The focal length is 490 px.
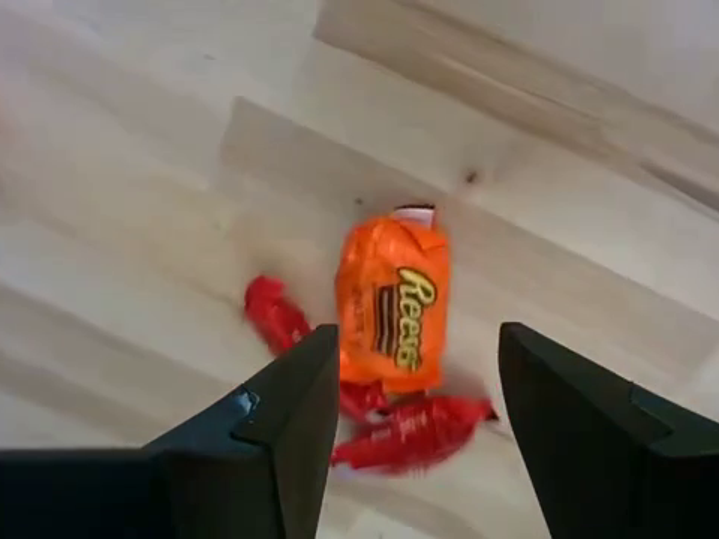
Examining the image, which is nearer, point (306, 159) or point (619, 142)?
point (619, 142)

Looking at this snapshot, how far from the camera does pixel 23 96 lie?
0.20m

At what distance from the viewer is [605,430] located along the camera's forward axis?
0.215 feet

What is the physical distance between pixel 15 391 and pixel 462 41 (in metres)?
0.29

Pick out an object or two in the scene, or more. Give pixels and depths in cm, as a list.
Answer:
- orange candy bar (391, 318): 18.9 cm

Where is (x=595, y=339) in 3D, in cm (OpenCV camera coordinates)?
(9.8, 2.9, 19.8)

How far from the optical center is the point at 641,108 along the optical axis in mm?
159

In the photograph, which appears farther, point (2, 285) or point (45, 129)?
point (2, 285)

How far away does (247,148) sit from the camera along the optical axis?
0.19m

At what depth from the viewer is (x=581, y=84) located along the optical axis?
160 millimetres

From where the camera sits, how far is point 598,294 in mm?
189

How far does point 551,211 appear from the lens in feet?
0.59

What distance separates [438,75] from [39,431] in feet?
0.97

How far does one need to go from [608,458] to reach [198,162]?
18.1cm

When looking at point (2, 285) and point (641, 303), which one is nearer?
point (641, 303)

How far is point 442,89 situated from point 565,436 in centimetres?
13.0

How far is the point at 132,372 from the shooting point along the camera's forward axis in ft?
0.84

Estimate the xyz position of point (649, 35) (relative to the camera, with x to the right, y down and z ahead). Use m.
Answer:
(0.093, -0.075, 0.150)
